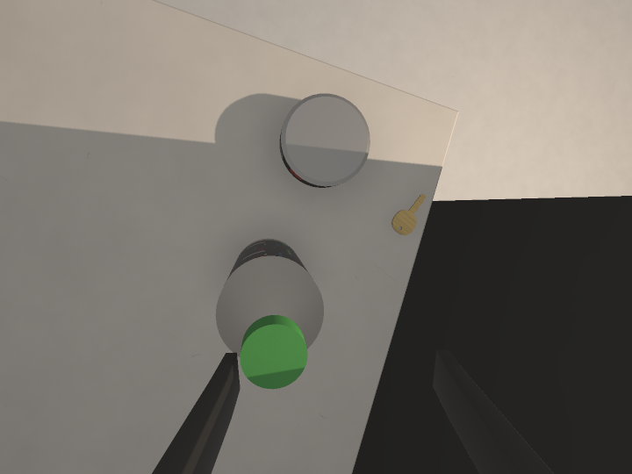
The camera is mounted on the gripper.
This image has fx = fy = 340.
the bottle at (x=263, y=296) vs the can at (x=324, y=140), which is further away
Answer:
the can
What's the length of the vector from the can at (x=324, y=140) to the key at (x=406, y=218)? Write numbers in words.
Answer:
one hundred twenty-five millimetres
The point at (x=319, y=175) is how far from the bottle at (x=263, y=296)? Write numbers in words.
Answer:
one hundred sixty-two millimetres
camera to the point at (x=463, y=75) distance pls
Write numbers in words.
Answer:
one thousand three hundred thirty millimetres
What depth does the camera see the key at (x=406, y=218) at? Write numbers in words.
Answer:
three hundred sixty-four millimetres
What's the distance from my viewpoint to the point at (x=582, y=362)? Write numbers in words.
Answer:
five hundred twenty-two millimetres
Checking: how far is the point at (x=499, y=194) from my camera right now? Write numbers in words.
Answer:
one thousand four hundred two millimetres
